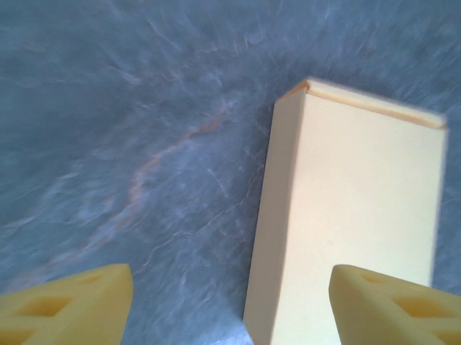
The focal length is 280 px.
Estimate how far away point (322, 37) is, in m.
0.205
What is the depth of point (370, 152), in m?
0.165
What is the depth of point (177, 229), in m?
0.176
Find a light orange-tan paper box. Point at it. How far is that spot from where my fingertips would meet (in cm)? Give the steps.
Where the fingertips would meet: at (230, 277), depth: about 9.4 cm
Light orange-tan paper box: at (354, 175), depth: about 16.2 cm
Ahead = object depth - fingertip depth = 16.2 - 9.4 = 6.8 cm
Right of the fingertips: about 7.2 cm
Down from the fingertips: about -3.3 cm
Distance = sqrt(ahead^2 + right^2 + down^2) = sqrt(6.8^2 + 7.2^2 + (-3.3)^2) = 10.4 cm
